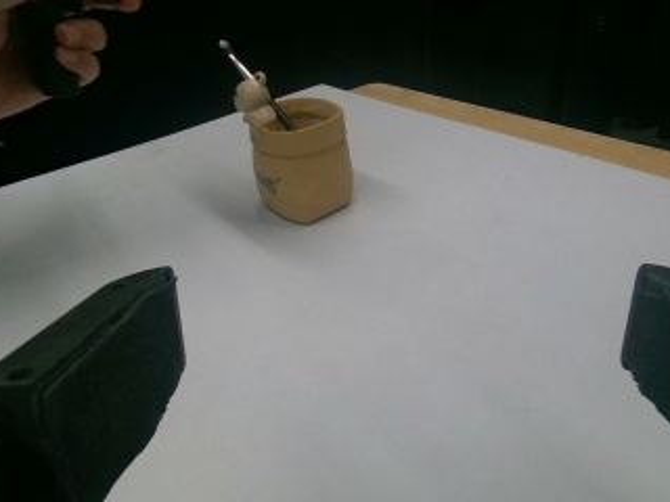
d(the cup located at <302, 155>, the thin brush located at <283, 118>) = 4.9 cm
the cup_width = 7.4 cm
the thin brush distance from viewpoint = 35.6 cm
